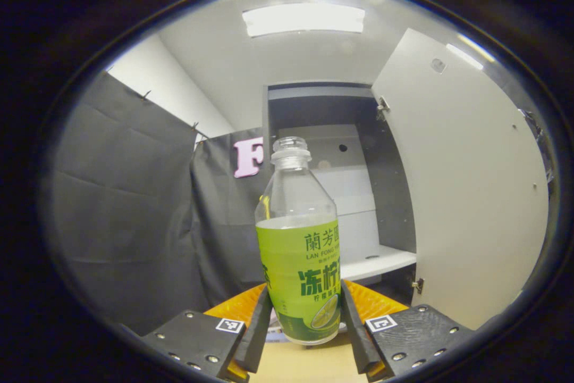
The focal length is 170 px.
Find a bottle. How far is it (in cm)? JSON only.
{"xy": [295, 213], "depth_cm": 9.9}
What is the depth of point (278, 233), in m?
0.10
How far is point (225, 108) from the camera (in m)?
2.14
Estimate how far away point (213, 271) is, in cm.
79.6
